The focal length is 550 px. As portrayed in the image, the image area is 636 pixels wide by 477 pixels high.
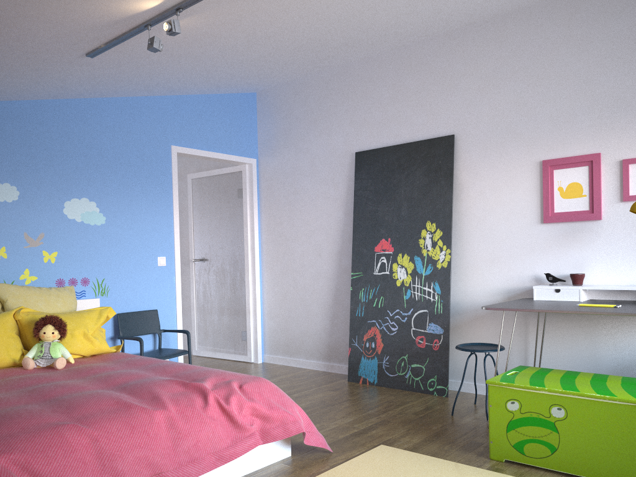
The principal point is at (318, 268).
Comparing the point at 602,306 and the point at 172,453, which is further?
the point at 602,306

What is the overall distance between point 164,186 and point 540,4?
10.8ft

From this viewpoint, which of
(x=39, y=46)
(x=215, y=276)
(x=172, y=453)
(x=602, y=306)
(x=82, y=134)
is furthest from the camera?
(x=215, y=276)

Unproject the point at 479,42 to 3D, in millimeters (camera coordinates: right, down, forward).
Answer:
(1216, -1707, 4149)

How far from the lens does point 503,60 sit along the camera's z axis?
4034 millimetres

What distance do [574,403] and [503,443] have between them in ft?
1.43

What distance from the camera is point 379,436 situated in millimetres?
3289

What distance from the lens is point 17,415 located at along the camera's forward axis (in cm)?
226

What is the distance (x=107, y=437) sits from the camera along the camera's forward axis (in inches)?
87.7

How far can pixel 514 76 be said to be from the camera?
3.98 m

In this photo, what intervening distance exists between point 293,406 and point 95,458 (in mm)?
1064

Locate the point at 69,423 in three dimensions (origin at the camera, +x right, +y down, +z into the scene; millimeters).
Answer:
(-1003, 623, 2217)

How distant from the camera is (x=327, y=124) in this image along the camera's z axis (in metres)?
5.14

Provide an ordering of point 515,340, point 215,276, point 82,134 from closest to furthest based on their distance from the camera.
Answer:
1. point 515,340
2. point 82,134
3. point 215,276

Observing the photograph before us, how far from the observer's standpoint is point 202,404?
8.60ft

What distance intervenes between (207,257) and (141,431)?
391 cm

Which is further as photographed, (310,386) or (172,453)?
(310,386)

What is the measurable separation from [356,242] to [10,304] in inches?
106

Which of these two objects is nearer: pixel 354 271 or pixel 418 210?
pixel 418 210

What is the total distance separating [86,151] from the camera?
435 centimetres

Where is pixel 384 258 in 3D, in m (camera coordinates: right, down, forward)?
(0.56, -0.09, 4.61)

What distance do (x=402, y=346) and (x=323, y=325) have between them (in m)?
1.02

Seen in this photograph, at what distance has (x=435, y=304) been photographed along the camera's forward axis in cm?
428
